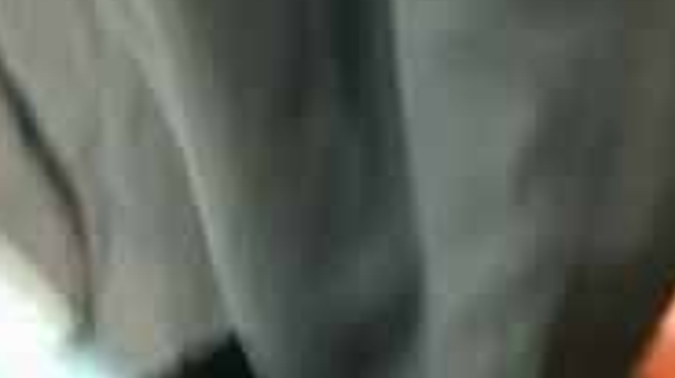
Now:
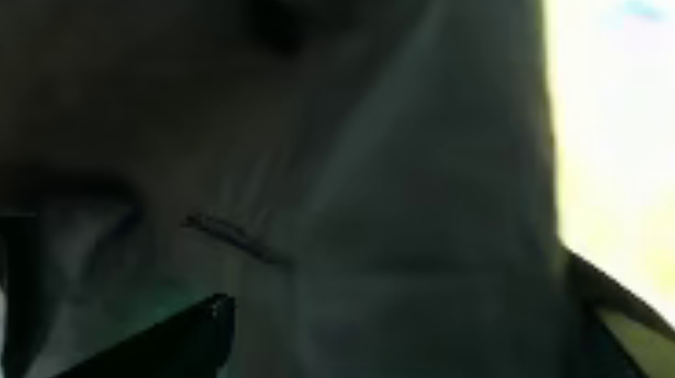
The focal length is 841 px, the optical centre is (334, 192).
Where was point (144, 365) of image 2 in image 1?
on the gripper
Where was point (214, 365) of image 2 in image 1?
on the gripper
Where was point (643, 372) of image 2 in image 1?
on the gripper
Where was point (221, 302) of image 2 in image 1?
on the gripper
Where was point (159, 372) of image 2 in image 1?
on the gripper
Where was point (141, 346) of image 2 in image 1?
on the gripper
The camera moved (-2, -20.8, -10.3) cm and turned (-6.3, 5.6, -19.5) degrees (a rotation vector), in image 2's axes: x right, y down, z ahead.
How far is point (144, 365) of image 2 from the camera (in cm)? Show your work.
Same point in image 1: it moves with the camera, so can't triangulate
Depth by eye ~ 13.1 cm
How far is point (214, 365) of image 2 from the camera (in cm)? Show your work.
Same point in image 1: it moves with the camera, so can't triangulate
Depth by eye ~ 15.8 cm
